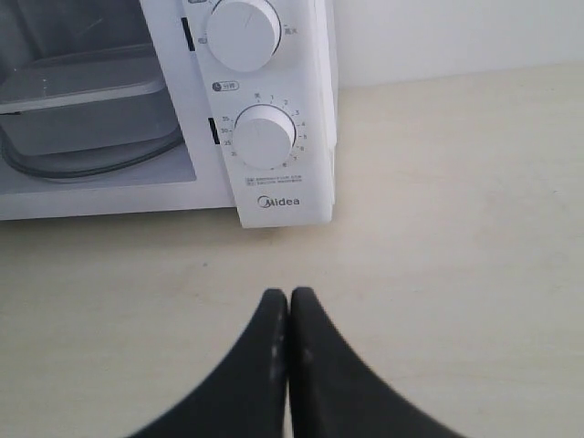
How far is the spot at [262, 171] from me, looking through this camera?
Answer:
Close to 0.359 m.
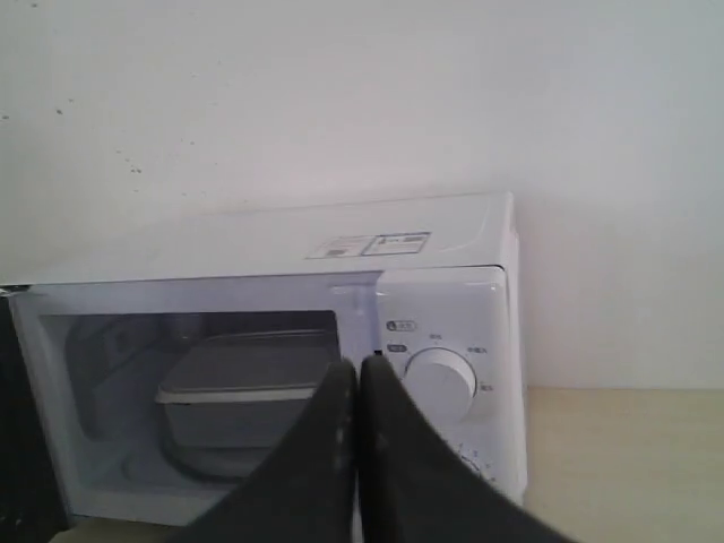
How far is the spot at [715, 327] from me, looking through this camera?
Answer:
Close to 0.636 m.
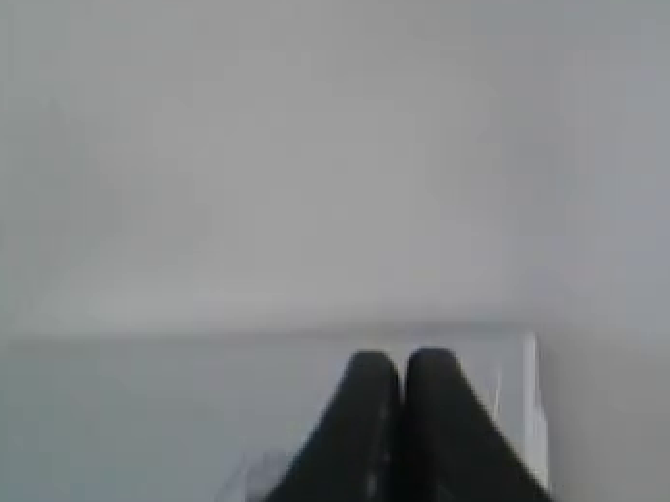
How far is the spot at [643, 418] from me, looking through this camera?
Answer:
Close to 0.678 m.
